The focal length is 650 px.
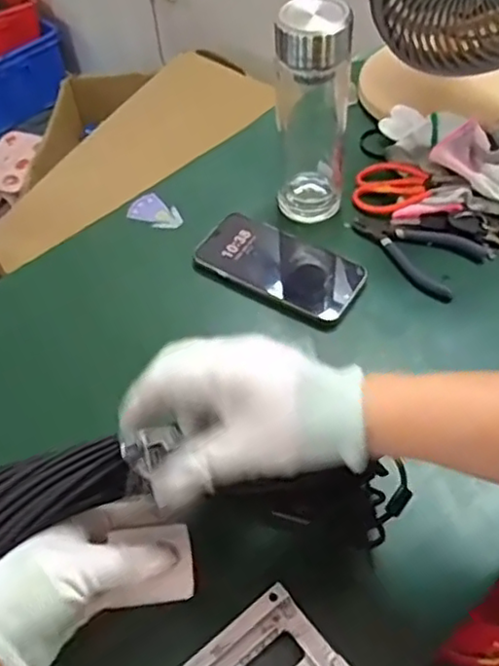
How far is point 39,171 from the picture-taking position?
1.478 meters

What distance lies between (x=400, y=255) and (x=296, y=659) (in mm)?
369

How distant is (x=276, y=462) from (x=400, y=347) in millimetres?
269

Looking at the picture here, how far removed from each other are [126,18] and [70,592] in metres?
1.806

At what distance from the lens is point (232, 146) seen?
677 mm

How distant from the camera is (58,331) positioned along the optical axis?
27.31 inches

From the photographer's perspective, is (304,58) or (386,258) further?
(386,258)

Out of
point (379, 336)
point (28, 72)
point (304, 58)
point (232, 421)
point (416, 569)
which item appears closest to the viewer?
point (232, 421)

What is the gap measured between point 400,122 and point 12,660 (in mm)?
617

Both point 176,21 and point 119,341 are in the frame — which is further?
point 176,21

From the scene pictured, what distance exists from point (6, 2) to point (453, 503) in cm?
204.9

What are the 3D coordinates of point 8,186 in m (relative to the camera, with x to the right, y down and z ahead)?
(-0.594, -0.361, 1.564)

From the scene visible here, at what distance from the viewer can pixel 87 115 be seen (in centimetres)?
170.6

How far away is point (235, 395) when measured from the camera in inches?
13.89

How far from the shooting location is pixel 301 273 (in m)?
0.796

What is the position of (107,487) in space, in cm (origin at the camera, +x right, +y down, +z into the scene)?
(-9.2, 10.0, 41.9)

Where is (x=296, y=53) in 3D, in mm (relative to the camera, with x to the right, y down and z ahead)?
(39, -232, 532)

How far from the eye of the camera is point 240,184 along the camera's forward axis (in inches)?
26.67

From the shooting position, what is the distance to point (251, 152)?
2.201 feet

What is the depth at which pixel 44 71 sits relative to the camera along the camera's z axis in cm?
194.2

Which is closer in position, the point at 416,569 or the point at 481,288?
the point at 416,569

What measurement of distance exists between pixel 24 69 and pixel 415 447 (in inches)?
75.03

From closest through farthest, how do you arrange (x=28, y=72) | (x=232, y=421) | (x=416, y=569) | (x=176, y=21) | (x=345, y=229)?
(x=232, y=421)
(x=416, y=569)
(x=345, y=229)
(x=176, y=21)
(x=28, y=72)
